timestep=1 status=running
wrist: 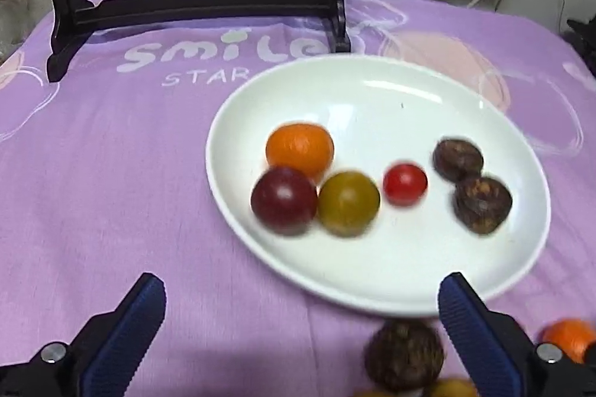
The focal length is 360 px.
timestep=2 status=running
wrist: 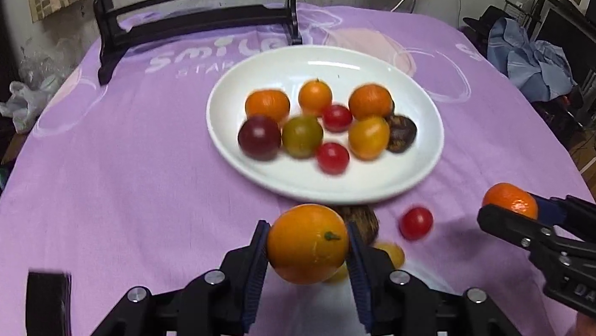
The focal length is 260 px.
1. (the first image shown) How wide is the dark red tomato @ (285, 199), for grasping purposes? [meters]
0.039 metres
